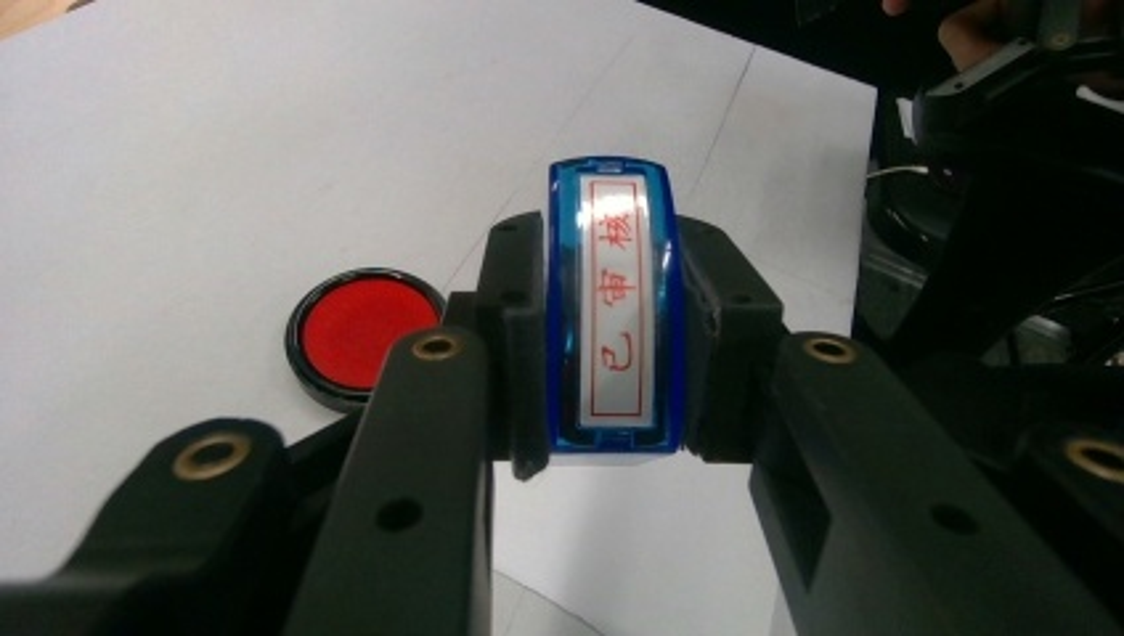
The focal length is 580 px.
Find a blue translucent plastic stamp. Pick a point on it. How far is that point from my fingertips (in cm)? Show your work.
Where the fingertips would meet: at (587, 293), depth ≈ 10.8 cm
Blue translucent plastic stamp: at (613, 276), depth ≈ 7.9 cm
Ahead = object depth − fingertip depth = 7.9 − 10.8 = -2.9 cm
Right of the fingertips ≈ 0.2 cm
Down from the fingertips ≈ -0.1 cm
Total distance = √(ahead² + right² + down²) = √((-2.9)² + 0.2² + (-0.1)²) = 2.9 cm
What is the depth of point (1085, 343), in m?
0.779
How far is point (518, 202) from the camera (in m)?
0.321
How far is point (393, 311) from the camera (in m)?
0.251
